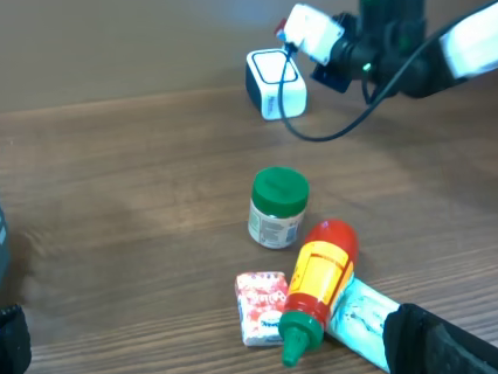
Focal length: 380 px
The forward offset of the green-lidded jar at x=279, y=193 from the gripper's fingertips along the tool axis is 0.321 m.
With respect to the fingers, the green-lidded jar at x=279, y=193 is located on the right.
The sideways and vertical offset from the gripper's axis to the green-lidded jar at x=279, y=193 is 0.077 m to the right and 0.125 m down.
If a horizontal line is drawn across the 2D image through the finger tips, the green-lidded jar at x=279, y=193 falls above it.
